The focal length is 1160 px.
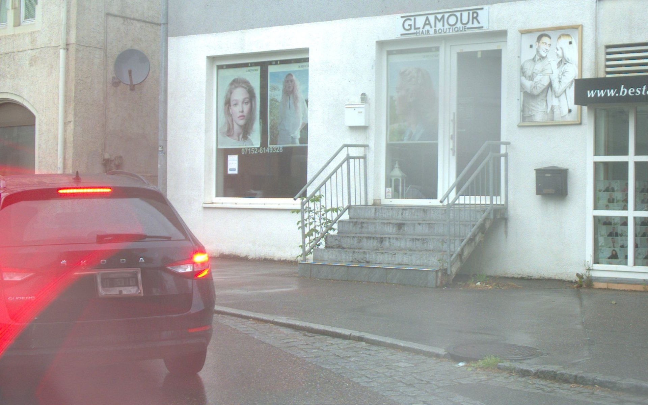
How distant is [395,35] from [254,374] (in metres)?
9.08

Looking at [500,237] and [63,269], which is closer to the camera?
[63,269]

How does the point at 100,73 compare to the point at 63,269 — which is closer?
the point at 63,269

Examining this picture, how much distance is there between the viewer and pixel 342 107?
17139 mm

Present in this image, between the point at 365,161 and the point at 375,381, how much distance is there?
8.67 metres

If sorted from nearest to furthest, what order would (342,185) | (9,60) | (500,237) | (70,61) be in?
(500,237)
(342,185)
(70,61)
(9,60)

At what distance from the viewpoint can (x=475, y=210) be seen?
15304 millimetres

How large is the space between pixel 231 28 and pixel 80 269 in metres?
11.7

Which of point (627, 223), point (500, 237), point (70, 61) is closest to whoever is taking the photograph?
point (627, 223)

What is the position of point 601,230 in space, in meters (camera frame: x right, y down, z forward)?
(3.45, 0.39, 14.25)

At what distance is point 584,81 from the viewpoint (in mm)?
14791

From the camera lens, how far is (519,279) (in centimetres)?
1535

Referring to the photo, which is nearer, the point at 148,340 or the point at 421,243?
the point at 148,340

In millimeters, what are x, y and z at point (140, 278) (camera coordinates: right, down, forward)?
(-1147, 504, 7311)

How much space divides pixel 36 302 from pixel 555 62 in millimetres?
9514

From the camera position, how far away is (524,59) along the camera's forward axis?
15.3 meters

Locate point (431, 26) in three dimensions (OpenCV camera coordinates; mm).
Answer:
(1537, -2382, 16178)

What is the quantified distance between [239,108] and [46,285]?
11.6m

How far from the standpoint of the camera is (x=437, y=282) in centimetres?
1406

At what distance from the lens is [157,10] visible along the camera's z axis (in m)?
22.6

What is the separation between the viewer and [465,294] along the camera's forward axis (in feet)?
45.5

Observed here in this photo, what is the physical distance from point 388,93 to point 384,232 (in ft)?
7.45

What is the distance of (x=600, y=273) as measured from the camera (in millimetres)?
14251
